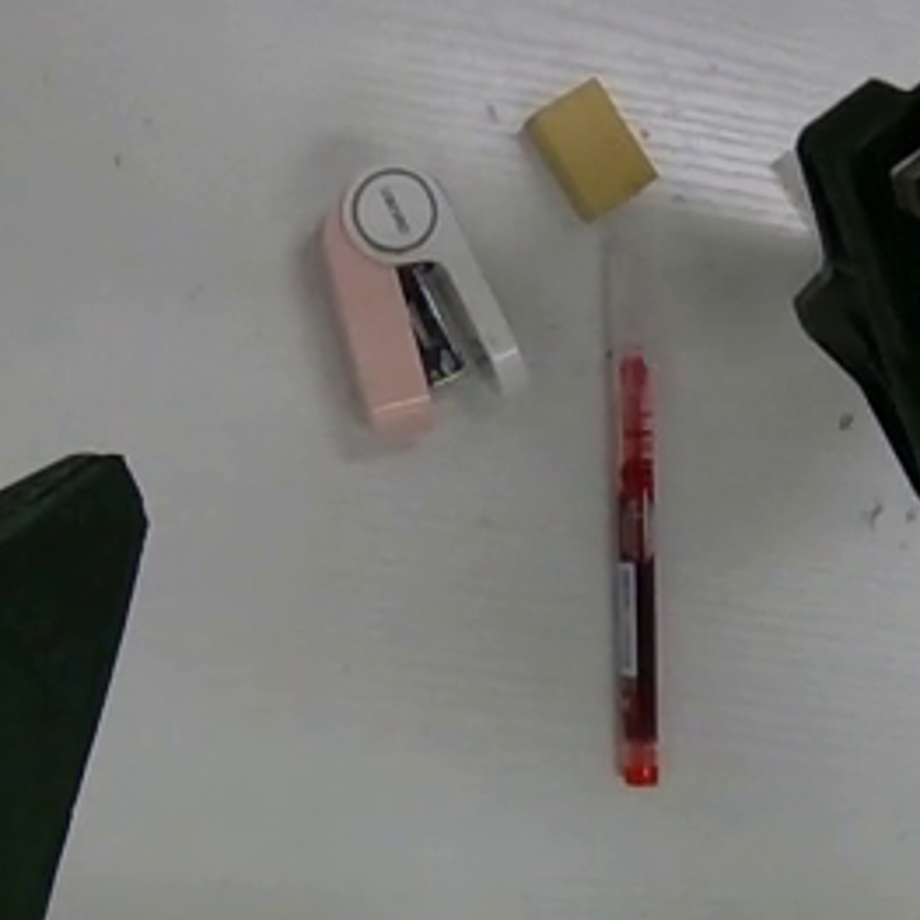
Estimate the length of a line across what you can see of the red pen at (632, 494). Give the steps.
True span ~ 13.7 cm
Opposite edges: (627, 267), (639, 784)
Span in pixels = sqrt((639 - 627)**2 + (784 - 267)**2) = 517 px
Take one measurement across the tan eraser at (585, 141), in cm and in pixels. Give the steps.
True span ~ 3.3 cm
Opposite edges: (558, 98), (623, 202)
Span in pixels = sqrt((623 - 558)**2 + (202 - 98)**2) = 123 px
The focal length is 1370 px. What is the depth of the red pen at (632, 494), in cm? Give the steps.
Distance from the camera = focal length * true span / span in pixels = 1370 * 13.7 / 517 = 36.3 cm
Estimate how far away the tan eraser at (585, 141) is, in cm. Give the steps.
Distance from the camera = focal length * true span / span in pixels = 1370 * 3.3 / 123 = 36.8 cm
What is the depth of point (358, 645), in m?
0.34
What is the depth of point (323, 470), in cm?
34.7
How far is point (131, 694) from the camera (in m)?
0.33
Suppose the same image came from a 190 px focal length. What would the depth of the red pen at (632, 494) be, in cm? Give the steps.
Distance from the camera = focal length * true span / span in pixels = 190 * 13.7 / 517 = 5.0 cm
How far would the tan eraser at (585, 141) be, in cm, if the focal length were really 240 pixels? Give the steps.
Distance from the camera = focal length * true span / span in pixels = 240 * 3.3 / 123 = 6.4 cm
